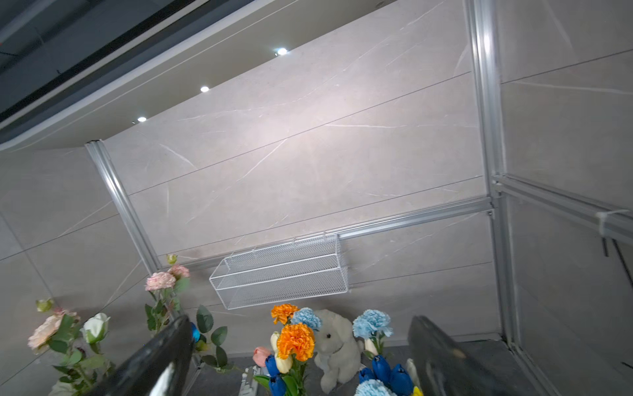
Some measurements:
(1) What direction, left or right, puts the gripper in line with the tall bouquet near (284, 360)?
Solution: Left.
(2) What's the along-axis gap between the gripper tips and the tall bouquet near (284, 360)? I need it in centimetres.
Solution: Roughly 20.5 centimetres.
